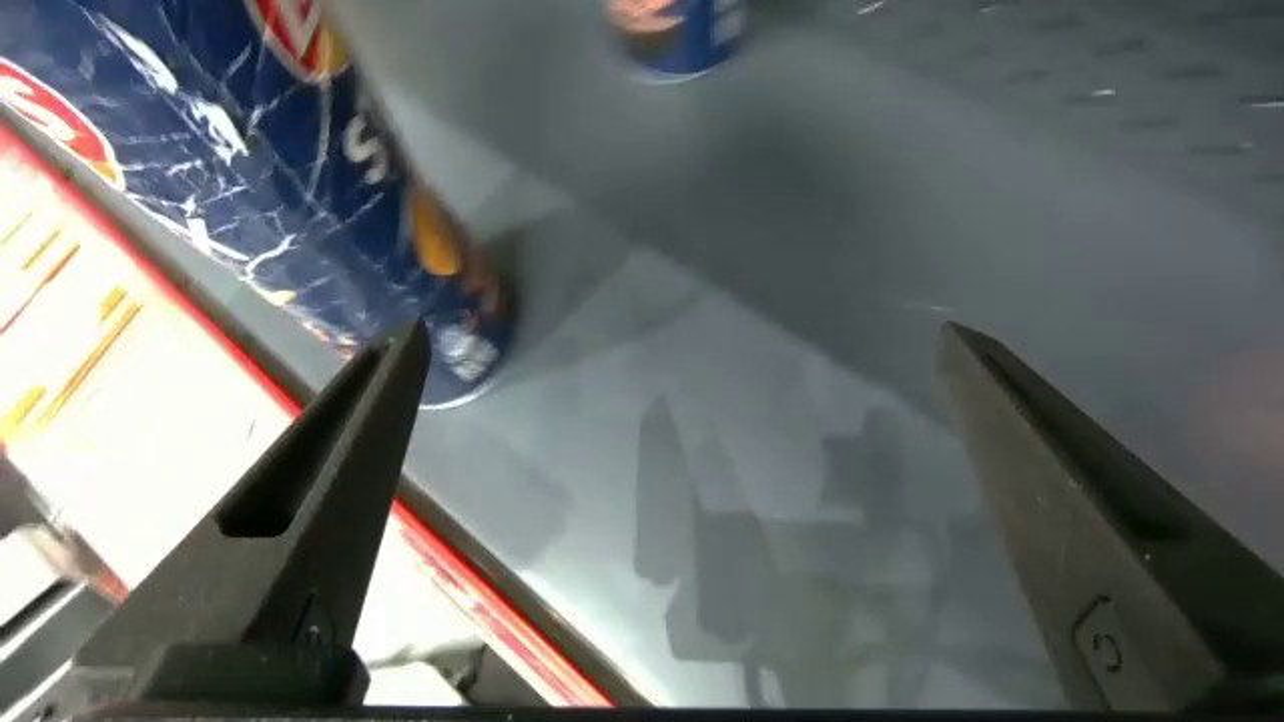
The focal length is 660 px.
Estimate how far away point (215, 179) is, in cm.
14.8
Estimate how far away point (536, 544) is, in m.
0.259
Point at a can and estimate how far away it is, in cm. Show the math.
Location: (679, 33)
Edges: (622, 40), (737, 40)
Span in pixels = 737 - 622 = 115 px
Physical span ≈ 6.0 cm
Depth = focal length × physical span / span in pixels = 660 × 6.0 / 115 = 34.4 cm
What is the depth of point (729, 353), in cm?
28.2
